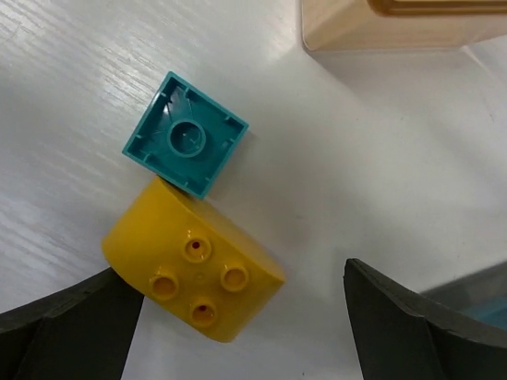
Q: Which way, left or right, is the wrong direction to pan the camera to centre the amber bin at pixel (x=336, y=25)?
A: Left
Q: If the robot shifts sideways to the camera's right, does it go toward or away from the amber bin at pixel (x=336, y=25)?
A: Toward
